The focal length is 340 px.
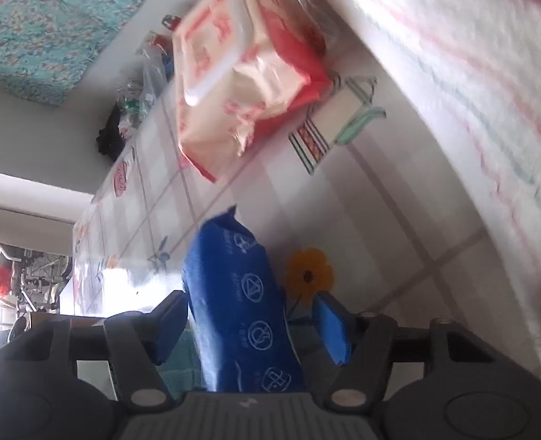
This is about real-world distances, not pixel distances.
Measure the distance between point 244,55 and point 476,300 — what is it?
189mm

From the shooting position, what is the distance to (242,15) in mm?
212

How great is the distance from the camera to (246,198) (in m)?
0.260

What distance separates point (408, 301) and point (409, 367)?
34mm

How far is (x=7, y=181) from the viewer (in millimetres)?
1260

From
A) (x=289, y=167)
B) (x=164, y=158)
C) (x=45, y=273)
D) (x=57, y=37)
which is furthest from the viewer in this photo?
(x=45, y=273)

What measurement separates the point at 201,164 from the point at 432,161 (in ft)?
0.528

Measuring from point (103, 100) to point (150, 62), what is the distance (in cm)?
47.5

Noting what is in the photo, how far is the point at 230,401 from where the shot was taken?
0.057 m

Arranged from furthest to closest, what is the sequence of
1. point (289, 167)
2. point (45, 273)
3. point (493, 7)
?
point (45, 273) → point (289, 167) → point (493, 7)

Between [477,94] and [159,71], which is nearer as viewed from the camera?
[477,94]

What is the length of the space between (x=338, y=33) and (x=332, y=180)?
0.110 meters

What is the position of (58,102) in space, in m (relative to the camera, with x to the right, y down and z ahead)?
(-1.196, -0.677, 1.584)

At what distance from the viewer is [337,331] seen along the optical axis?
0.103 metres

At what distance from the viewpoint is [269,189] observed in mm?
243

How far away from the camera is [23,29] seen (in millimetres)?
1158

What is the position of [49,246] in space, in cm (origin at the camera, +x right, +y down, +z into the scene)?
(-116.7, 14.3, 153.0)

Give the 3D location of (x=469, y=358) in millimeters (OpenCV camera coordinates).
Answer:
(53, 36, 73)

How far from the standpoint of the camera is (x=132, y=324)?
0.087 m

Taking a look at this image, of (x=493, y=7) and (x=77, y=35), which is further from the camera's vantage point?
(x=77, y=35)

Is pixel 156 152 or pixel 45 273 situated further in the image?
pixel 45 273

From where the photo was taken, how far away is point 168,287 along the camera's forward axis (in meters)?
0.322

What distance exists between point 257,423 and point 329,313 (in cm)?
6.2
